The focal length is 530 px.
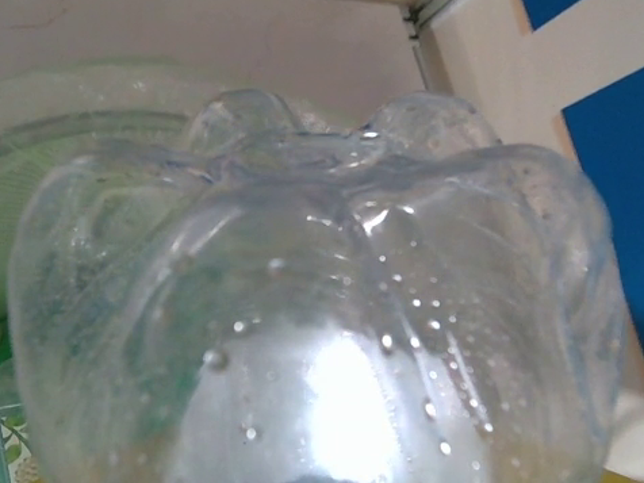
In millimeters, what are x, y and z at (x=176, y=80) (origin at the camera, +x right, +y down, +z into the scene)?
(-56, -62, 205)

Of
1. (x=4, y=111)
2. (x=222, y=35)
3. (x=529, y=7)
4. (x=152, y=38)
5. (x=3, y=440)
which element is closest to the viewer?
(x=4, y=111)

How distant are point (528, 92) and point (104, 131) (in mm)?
655

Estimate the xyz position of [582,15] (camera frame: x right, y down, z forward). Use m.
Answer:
(0.317, -0.275, 0.654)

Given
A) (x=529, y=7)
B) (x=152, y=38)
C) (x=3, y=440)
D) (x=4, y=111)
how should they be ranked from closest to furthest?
(x=4, y=111) → (x=3, y=440) → (x=152, y=38) → (x=529, y=7)

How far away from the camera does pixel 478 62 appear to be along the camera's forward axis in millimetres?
781

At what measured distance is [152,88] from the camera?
20.3 centimetres

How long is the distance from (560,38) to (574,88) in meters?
0.067

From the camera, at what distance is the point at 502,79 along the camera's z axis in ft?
2.470

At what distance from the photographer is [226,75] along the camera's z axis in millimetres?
582

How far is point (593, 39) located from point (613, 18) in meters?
0.030

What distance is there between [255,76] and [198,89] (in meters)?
0.414

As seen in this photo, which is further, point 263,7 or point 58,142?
point 263,7

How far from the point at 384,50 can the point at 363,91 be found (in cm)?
8.9

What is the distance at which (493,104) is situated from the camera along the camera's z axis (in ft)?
2.533

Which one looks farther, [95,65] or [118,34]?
[118,34]

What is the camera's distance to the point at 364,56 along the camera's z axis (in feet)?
2.346

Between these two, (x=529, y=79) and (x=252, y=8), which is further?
(x=529, y=79)

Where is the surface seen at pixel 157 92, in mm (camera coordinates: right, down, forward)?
(-63, -57, 205)

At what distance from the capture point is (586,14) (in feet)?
2.135

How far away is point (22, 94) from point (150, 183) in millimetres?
122

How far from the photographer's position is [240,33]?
0.611 meters

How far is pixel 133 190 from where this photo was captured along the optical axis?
9.2 centimetres
